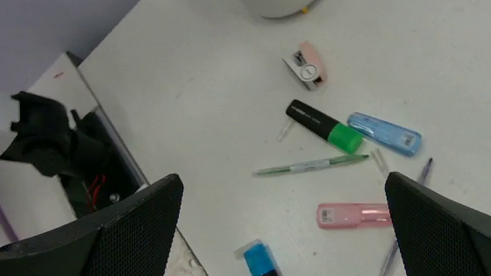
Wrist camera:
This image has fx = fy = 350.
<question>Sliding the thin blue-grey pen at (425, 172) straight sideways out of the frame, which way is the shorter trip, right or left?
1) right
2) left</question>
<answer>1</answer>
<question>Starting from the centre of the picture, which direction leads away from the blue pen at (402, 139), left or right?
1) left
2) right</question>
<answer>1</answer>
<question>If a tool sits on the right side of the thin blue-grey pen at (425, 172) in the camera's view and pushes it sideways, will the thin blue-grey pen at (425, 172) move away from the gripper?
1) yes
2) no</question>
<answer>2</answer>
<question>On which side should I place a label so it stays clear of the blue pen at (402, 139), right or left?
1) right
2) left</question>
<answer>2</answer>
